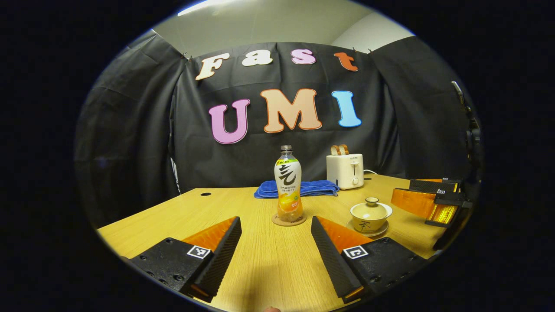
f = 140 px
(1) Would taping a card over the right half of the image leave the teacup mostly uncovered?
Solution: no
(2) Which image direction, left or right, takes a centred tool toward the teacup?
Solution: right
